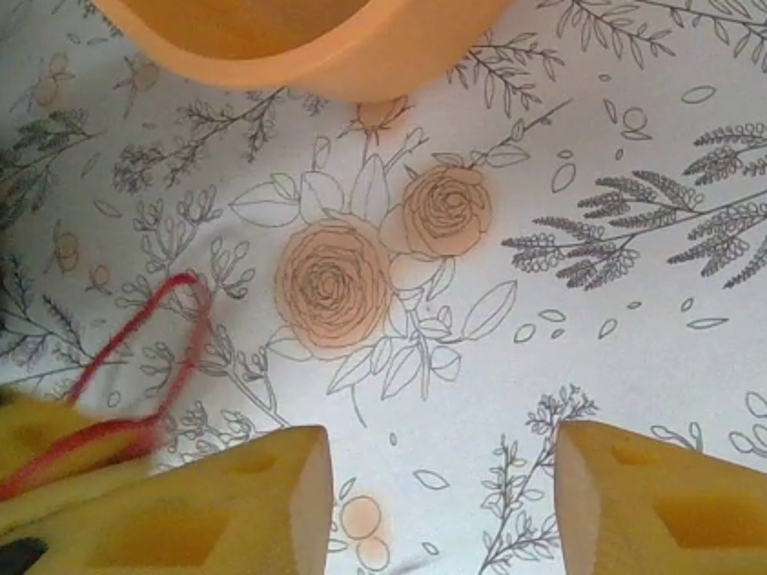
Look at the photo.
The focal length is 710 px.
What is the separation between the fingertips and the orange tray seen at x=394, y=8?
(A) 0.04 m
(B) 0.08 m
B

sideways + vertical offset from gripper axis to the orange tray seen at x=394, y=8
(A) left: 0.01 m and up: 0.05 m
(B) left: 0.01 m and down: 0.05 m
A

